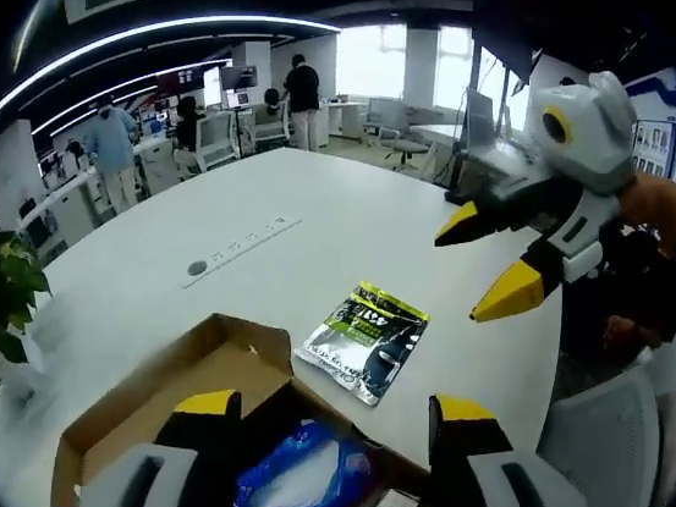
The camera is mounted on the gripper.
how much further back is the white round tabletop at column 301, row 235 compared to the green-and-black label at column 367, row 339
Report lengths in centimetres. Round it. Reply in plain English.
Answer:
20 centimeters.
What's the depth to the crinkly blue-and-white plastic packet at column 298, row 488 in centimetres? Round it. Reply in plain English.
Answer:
That's 14 centimeters.
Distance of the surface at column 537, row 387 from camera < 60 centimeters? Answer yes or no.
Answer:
Yes
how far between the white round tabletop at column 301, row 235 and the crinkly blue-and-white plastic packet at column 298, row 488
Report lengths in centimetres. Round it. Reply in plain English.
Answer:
About 44 centimeters apart.
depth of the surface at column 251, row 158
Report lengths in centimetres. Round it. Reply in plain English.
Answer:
About 101 centimeters from the camera.
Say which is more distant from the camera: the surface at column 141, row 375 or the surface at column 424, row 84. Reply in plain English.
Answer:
I think the surface at column 424, row 84.
